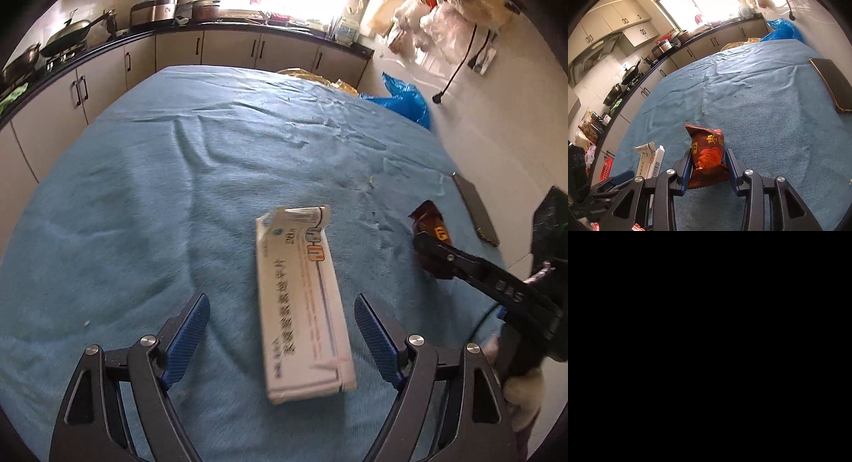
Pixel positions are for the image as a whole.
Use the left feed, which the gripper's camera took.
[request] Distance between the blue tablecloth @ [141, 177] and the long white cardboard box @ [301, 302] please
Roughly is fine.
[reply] 17 cm
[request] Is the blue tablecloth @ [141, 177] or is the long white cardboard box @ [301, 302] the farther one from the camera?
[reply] the blue tablecloth
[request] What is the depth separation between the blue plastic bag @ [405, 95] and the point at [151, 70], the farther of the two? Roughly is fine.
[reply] 33 cm
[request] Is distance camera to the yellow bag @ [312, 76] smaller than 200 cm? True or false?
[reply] true
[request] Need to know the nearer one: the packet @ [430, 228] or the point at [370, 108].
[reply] the packet @ [430, 228]
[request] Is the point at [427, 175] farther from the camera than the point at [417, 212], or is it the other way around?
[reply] the point at [427, 175]
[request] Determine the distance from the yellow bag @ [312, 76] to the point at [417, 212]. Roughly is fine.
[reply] 84 cm
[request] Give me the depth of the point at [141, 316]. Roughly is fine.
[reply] 10 cm
